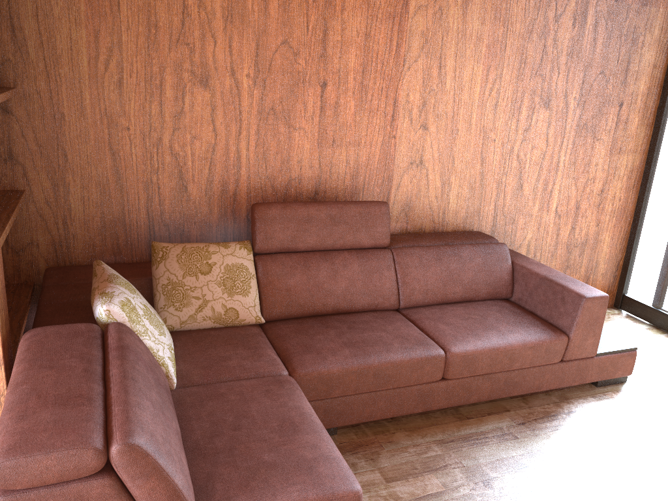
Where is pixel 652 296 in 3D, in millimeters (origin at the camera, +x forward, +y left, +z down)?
(3448, -1839, 254)

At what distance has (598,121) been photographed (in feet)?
10.5

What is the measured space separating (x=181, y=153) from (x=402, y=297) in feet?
3.72

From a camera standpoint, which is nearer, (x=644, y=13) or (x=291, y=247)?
(x=291, y=247)

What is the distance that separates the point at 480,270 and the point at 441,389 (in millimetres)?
705

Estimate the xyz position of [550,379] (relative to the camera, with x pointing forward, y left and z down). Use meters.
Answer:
(2.51, -0.90, 0.54)

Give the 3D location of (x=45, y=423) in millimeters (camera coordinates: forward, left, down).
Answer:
(1190, 612, 349)

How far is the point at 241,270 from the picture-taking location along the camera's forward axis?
2.31 m

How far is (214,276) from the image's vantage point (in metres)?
2.25

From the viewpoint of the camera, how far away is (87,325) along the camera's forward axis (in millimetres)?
1650

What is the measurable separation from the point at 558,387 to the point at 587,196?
1294mm

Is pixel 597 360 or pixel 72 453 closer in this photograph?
pixel 72 453

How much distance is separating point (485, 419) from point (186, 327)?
1.24 metres

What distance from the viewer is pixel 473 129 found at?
2.91 metres

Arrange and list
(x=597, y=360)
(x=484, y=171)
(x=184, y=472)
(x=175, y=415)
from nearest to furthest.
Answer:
(x=184, y=472) → (x=175, y=415) → (x=597, y=360) → (x=484, y=171)

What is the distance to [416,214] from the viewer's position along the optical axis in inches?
115

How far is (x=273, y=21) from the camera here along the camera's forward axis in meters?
2.38

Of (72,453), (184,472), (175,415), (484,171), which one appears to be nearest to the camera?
(72,453)

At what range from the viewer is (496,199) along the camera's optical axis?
309 cm

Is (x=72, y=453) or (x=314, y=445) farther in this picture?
(x=314, y=445)

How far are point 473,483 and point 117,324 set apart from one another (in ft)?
4.17

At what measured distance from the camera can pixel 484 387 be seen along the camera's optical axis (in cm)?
237

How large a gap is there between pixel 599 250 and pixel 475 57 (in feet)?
4.86
